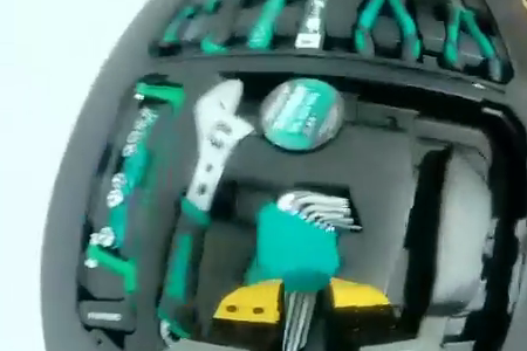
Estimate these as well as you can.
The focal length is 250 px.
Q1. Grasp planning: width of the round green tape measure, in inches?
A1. 2.2

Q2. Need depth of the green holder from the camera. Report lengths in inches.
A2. 5.5

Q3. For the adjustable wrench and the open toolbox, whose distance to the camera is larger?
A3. adjustable wrench

